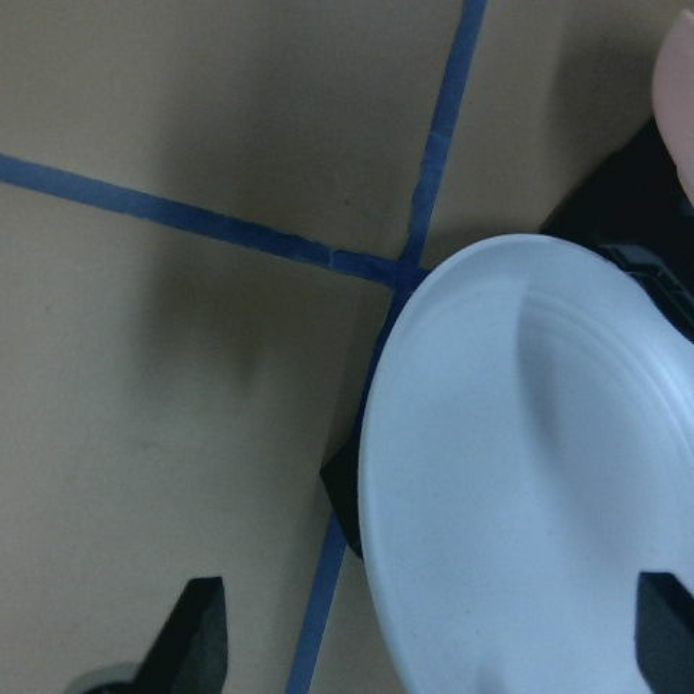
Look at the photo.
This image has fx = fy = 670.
1. Could you tell me how far to the left or right the plate at (x=554, y=447) is from the fingers? [centimeters]
6 cm right
2. Can you tell how far the plate at (x=554, y=447) is from the camera? [centimeters]
26 cm
